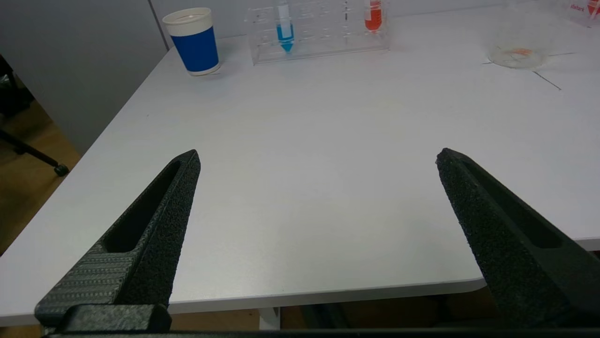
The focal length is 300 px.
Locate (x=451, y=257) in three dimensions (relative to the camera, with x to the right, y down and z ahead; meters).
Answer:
(0.115, 0.067, 0.223)

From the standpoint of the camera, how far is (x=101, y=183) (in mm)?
338

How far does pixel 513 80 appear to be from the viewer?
0.403 meters

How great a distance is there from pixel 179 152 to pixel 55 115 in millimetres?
762

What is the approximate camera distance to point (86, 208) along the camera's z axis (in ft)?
1.018

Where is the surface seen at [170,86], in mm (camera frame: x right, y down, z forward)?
(-218, -138, 517)

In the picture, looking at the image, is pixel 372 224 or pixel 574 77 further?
pixel 574 77

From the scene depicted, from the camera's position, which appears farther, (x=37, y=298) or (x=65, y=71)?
(x=65, y=71)

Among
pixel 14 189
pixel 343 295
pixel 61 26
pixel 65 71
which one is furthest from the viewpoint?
pixel 14 189

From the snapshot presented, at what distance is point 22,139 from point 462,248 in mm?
2608

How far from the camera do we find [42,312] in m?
0.060

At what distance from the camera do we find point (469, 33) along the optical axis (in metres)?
0.549

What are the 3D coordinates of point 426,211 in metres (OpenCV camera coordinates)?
(0.110, 0.038, 0.257)

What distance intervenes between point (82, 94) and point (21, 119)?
194.9 centimetres

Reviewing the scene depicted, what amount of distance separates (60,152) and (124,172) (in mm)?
1887

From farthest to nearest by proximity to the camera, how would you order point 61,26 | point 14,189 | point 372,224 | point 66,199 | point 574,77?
point 14,189
point 61,26
point 574,77
point 66,199
point 372,224

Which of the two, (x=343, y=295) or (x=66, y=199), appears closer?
(x=343, y=295)

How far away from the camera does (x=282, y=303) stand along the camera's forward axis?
0.221 m

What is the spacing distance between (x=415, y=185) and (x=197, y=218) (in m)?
0.205

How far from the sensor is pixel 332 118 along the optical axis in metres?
0.383

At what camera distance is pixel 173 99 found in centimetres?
48.0

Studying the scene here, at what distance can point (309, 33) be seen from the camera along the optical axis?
0.573 metres
